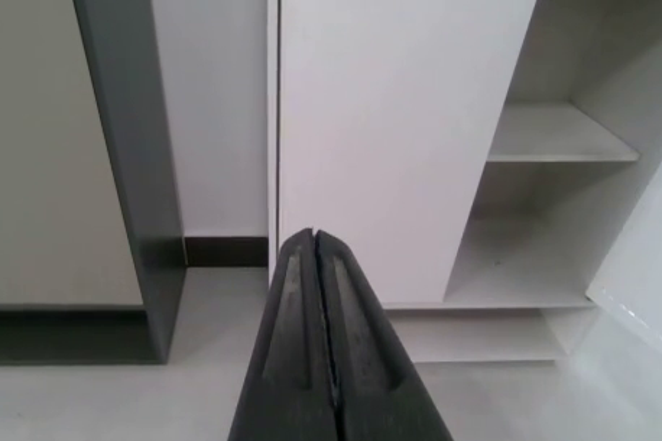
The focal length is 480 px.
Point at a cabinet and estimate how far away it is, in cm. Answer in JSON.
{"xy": [395, 145], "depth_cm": 57.6}
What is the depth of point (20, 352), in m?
0.819
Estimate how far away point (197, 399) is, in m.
0.786
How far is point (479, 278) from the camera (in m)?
0.789
